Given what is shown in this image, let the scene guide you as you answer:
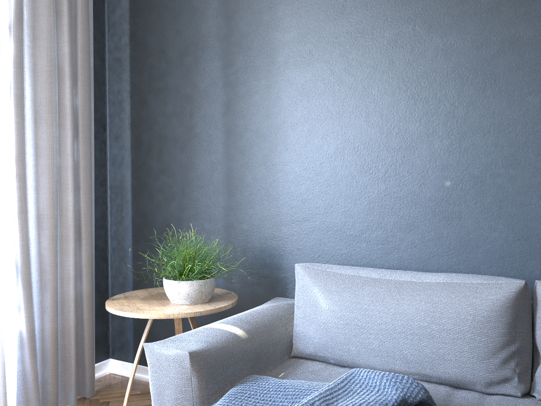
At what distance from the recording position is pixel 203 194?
2.53 meters

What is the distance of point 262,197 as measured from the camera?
2356 mm

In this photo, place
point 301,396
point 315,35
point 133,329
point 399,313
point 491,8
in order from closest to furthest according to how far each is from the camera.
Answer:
point 301,396, point 399,313, point 491,8, point 315,35, point 133,329

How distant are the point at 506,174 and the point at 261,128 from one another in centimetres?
113

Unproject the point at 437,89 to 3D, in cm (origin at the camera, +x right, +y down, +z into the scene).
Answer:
(69, -50, 194)

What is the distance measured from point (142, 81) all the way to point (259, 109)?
0.81 meters

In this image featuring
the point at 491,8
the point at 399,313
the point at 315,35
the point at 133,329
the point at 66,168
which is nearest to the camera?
the point at 399,313

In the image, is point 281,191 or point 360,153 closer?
point 360,153

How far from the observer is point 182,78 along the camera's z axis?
2.58 meters

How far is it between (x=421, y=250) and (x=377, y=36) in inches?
37.4

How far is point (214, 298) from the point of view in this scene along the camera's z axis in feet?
7.07

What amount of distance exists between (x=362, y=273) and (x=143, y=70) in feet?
5.75

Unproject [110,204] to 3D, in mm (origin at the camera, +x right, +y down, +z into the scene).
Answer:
(-978, -34, 2867)

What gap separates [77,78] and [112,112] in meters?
0.42

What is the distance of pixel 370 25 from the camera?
2072mm

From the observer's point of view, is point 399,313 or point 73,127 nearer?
point 399,313

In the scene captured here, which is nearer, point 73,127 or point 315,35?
point 315,35

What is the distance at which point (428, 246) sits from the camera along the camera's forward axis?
198 centimetres

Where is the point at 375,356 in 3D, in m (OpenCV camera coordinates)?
(0.38, 0.52, 1.68)

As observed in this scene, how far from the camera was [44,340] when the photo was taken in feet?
7.57

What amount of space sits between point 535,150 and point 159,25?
202 centimetres

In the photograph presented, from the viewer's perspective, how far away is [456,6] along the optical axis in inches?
74.9

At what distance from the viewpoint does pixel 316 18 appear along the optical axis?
2.19 meters
